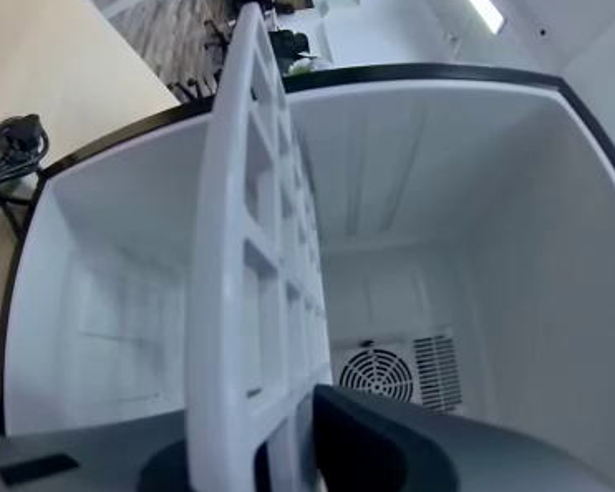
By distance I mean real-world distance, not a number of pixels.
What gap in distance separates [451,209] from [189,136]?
0.819 feet

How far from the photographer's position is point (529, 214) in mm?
164

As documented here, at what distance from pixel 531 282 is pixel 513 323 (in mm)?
49

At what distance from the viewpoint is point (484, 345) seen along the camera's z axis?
0.23 metres

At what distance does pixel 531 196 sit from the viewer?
0.16 meters

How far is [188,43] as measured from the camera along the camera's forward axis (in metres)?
1.87

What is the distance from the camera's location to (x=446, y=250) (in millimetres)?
290

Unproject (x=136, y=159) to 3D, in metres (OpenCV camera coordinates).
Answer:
(-0.119, -0.062, 0.151)

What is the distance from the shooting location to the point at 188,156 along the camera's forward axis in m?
0.16

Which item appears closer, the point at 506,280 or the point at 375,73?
the point at 375,73

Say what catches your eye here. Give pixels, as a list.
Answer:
- shelf (256, 247)

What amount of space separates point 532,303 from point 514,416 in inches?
4.64

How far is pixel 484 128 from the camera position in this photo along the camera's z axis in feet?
0.49

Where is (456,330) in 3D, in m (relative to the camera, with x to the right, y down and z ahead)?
(0.174, 0.097, 0.256)

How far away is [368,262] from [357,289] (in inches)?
1.41

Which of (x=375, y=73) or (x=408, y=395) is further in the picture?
(x=408, y=395)

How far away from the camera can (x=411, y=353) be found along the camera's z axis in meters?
0.26

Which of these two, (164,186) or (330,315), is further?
(330,315)
